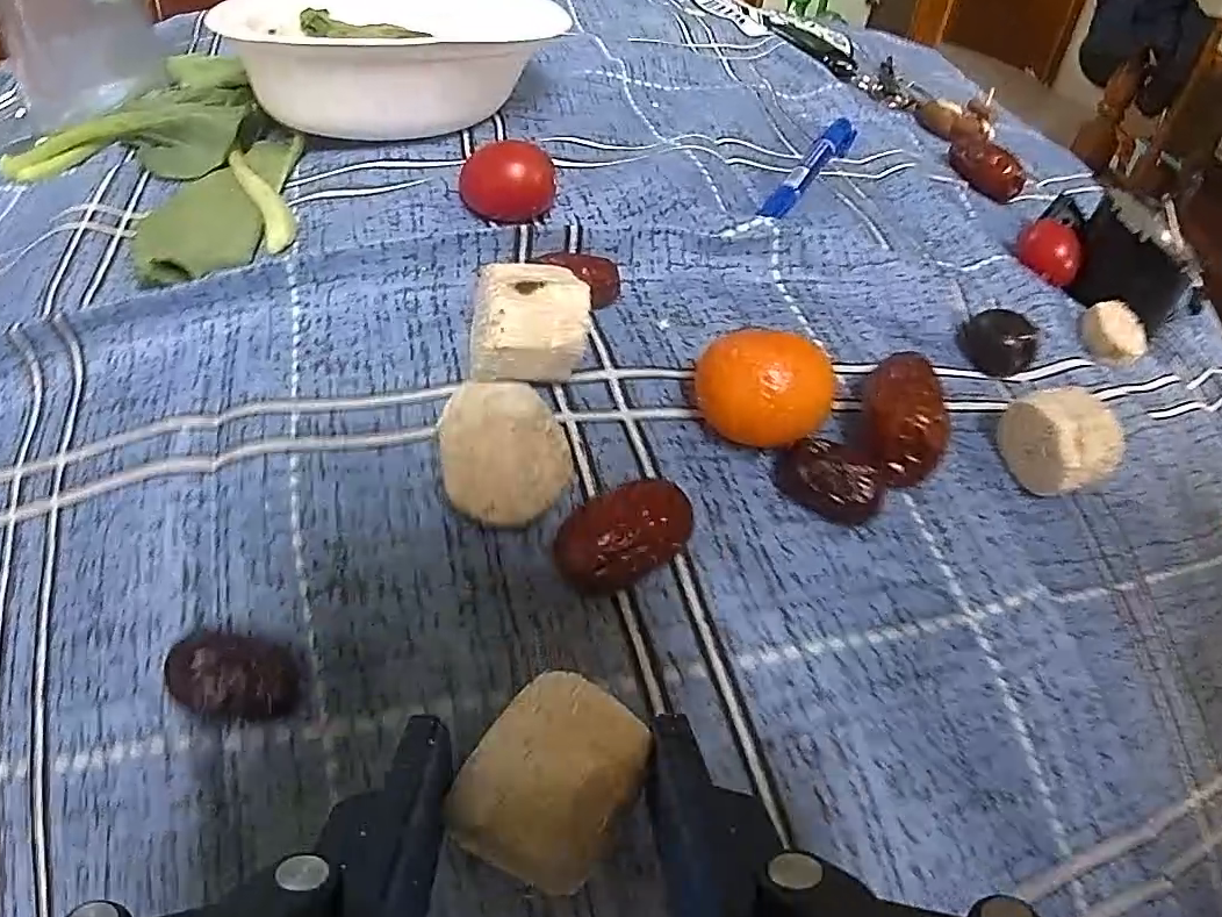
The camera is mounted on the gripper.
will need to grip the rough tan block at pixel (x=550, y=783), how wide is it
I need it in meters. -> ~0.025 m
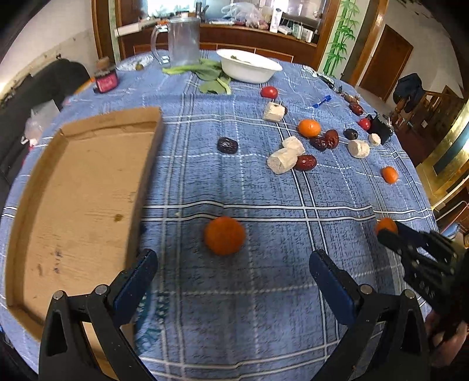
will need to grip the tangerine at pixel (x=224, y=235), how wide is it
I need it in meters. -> ~0.037 m
